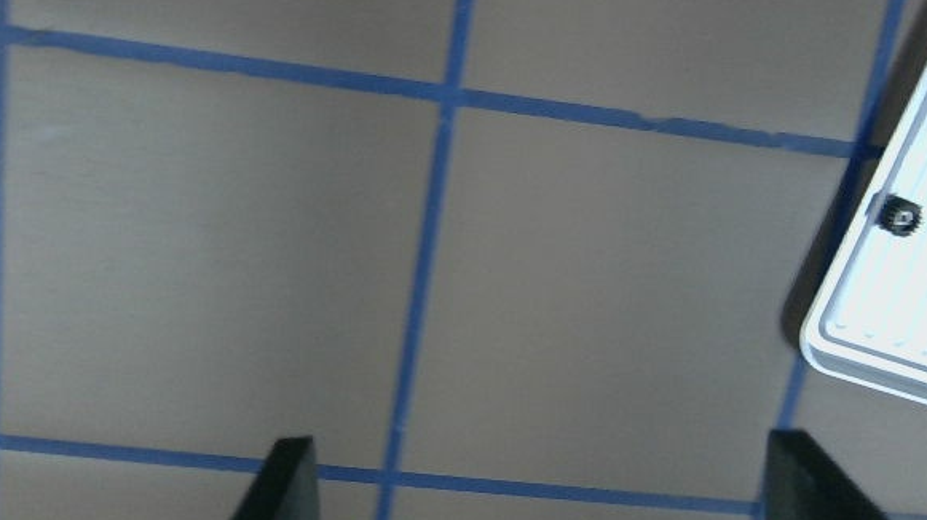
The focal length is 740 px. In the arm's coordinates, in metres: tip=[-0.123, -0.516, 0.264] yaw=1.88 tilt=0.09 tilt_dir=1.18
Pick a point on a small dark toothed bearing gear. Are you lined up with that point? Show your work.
Small dark toothed bearing gear: pixel (899, 216)
Going straight down, the gripper lands at: (472, 207)
Error right in the picture: about 0.250 m
Error up in the picture: about -0.014 m
Picture right, in the arm's axes = (cos(yaw), sin(yaw)) = (cos(1.88), sin(1.88)) = (-0.304, 0.953)
Picture up, in the arm's axes = (-sin(yaw), cos(yaw)) = (-0.953, -0.304)
Move = error right * picture right + error up * picture up = 0.250 * (-0.304, 0.953) + (-0.014) * (-0.953, -0.304) = (-0.063, 0.243) m
Target = tip + move = (-0.123, -0.516) + (-0.063, 0.243) = (-0.186, -0.273) m
Distance to move = sqrt((-0.063)^2 + 0.243^2) = 0.251 m
Lined up (within 0.02 m)? 0.251 >= 0.02, so no
